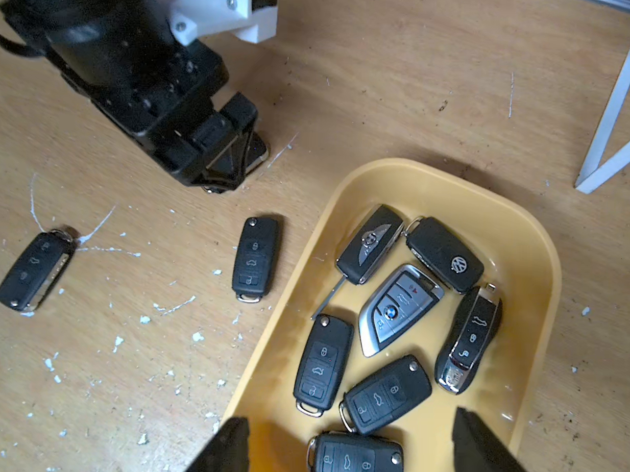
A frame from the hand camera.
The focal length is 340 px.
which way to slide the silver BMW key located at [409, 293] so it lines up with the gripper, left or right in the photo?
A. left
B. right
A. left
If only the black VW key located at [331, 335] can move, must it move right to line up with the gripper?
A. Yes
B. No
A. Yes
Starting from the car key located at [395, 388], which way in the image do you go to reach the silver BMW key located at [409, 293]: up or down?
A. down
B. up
B. up
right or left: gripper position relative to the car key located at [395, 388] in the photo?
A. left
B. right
A. left
